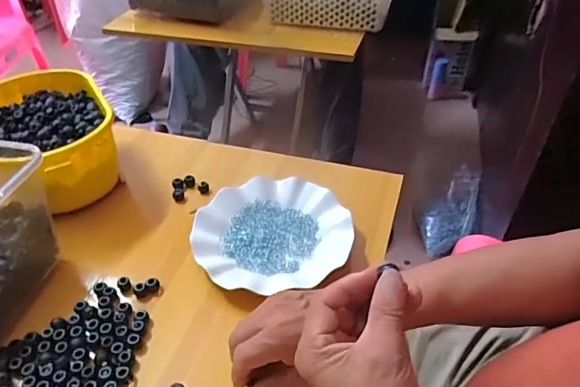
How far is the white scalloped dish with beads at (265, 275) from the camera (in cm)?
54.4
